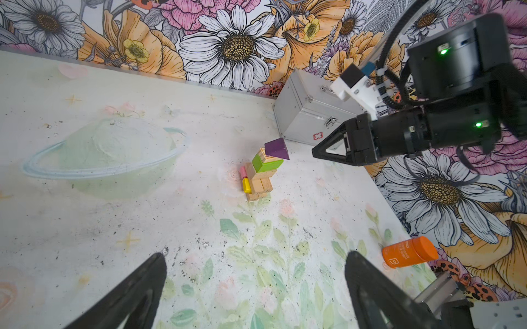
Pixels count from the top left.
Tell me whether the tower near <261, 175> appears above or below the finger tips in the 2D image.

above

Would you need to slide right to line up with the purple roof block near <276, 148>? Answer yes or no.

yes

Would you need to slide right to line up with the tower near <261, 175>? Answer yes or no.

yes

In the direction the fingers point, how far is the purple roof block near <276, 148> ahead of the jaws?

around 0.285 metres

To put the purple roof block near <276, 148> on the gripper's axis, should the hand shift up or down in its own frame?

down

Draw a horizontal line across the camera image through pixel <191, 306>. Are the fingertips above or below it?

above

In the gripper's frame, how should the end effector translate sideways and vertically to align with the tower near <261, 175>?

0.013 metres right and 0.130 metres down

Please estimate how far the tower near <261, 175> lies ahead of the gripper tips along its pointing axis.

around 0.295 metres

